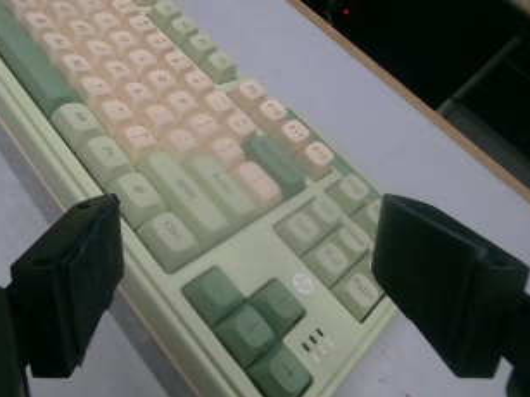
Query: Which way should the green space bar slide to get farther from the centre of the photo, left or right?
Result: Left
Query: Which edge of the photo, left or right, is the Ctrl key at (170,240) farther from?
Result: Right
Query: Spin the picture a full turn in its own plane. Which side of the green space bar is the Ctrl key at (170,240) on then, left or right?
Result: Right
